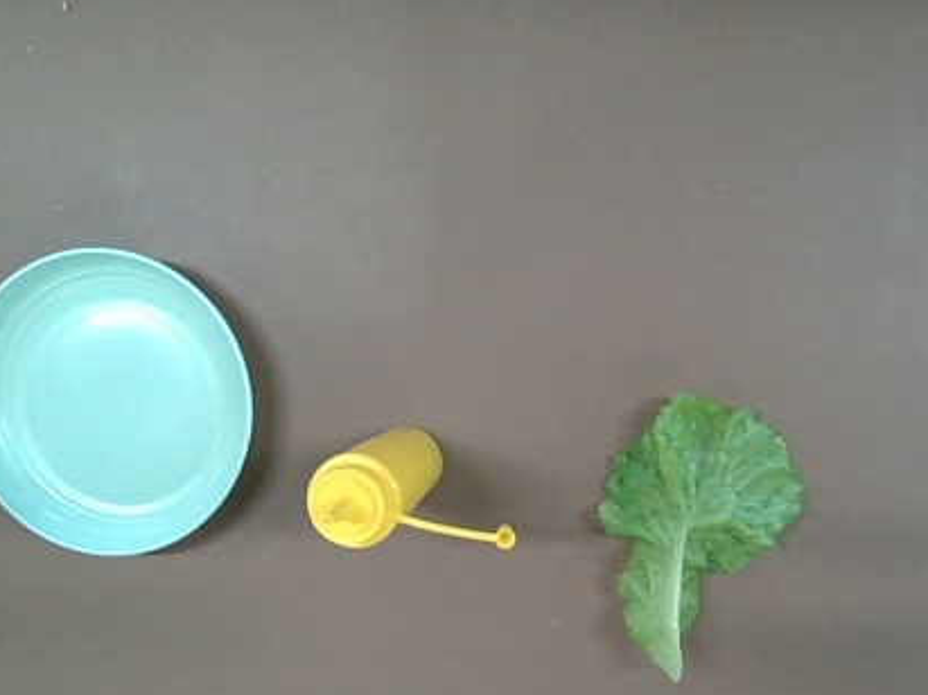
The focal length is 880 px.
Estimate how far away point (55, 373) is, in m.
0.576
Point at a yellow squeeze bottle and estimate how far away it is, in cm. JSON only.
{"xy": [369, 488], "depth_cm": 42.2}
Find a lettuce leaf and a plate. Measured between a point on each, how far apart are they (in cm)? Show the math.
Lettuce leaf: at (705, 490), depth: about 54.0 cm
Plate: at (102, 382), depth: about 57.5 cm
Gap in the image plane: about 39.6 cm
Depth gap = 57.5 - 54.0 = 3.5 cm
Straight-line distance = sqrt(gap in the image plane^2 + depth gap^2) = sqrt(39.6^2 + 3.5^2) = 39.8 cm
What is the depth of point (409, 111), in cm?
54.4
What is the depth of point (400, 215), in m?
0.553
